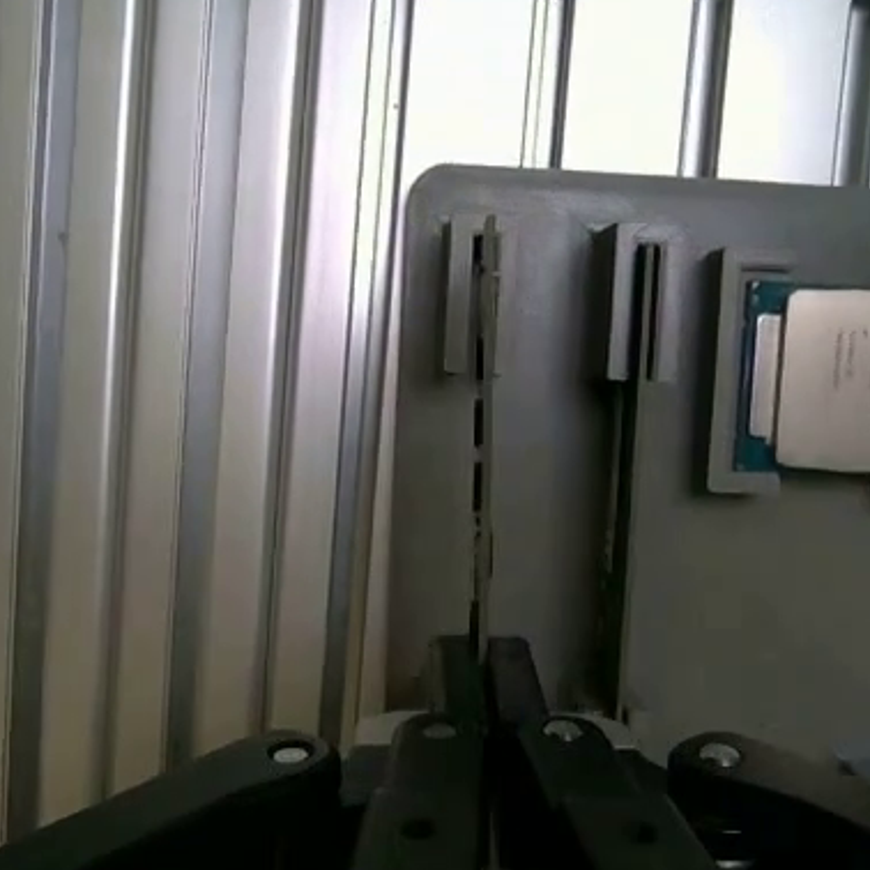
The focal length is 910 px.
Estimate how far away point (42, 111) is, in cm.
22.1
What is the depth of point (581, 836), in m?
0.084
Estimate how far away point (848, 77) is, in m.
0.231
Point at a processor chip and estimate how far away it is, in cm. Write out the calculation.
Location: (861, 348)
Edges: (851, 473), (864, 291)
Size in the image = √((864 − 851)² + (473 − 291)²) = 182 px
Physical size ≈ 4.3 cm
Distance = focal length × physical size ÷ size in the image = 910 × 4.3 ÷ 182 = 21.5 cm
